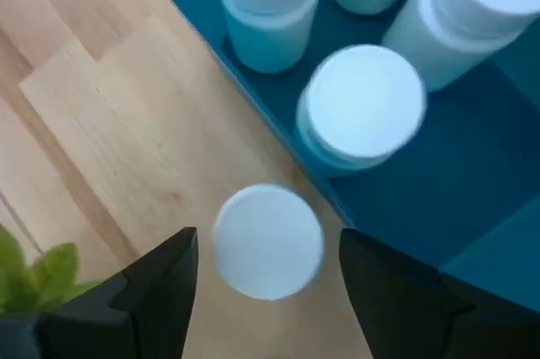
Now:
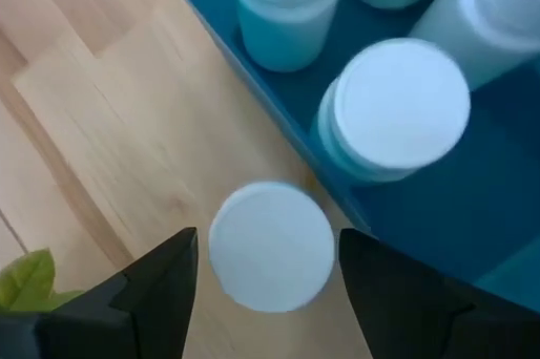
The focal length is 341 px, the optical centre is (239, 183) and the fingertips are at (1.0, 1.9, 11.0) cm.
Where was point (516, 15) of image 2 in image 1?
[468, 21]
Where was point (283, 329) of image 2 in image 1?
[278, 312]
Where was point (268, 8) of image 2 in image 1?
[253, 17]
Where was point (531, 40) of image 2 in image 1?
[484, 43]
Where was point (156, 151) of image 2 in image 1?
[153, 148]
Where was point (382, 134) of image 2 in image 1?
[351, 128]
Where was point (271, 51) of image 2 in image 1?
[257, 55]
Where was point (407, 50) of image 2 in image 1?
[369, 54]
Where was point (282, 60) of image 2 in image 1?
[267, 62]
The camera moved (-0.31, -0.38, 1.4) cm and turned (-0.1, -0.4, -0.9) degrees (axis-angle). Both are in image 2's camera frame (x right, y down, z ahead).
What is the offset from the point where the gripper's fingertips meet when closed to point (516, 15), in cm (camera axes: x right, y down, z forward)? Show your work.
Same point in image 1: (468, 21)
Lens distortion: small
Corrected for the turn = (468, 21) rotated by (0.1, 0.4, 0.9) degrees = (474, 23)
Disparity in x = 474 - 516 = -42 px
Pixels from centre = 474 - 239 = 235 px
Depth = (focal length * move right - pixels from centre * move ahead) / disparity = (341 * (-0.31) - 235 * 1.4) / (-42) = (-105.71 - 329) / (-42) = -434.71 / (-42) = 10.4 cm
Right of the camera ~ 8.6 cm
Down from the camera ~ -5.2 cm
From the fingertips = (right, down, depth) - fingertips = (8.6, -5.2, 10.4) - (1.0, 1.9, 11.0) = (7.6, -7.1, -0.6) cm
Between the fingers? no
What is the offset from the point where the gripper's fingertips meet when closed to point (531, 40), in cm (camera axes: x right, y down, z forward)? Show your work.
Same point in image 1: (484, 43)
Lens distortion: small
Corrected for the turn = (484, 43) rotated by (0.1, 0.4, 0.9) degrees = (490, 45)
Disparity in x = 490 - 531 = -41 px
Pixels from centre = 490 - 239 = 251 px
Depth = (focal length * move right - pixels from centre * move ahead) / disparity = (341 * (-0.31) - 251 * 1.4) / (-41) = (-105.71 - 351.4) / (-41) = -457.11 / (-41) = 11.1 cm
Right of the camera = (x - centre x) * depth / focal length = (531 - 239) * 11.1 / 341 = 9.5 cm
Down from the camera = (y - centre y) * depth / focal length = (40 - 183) * 11.1 / 341 = -4.7 cm
From the fingertips = (right, down, depth) - fingertips = (9.5, -4.7, 11.1) - (1.0, 1.9, 11.0) = (8.5, -6.6, 0.1) cm
Between the fingers? no
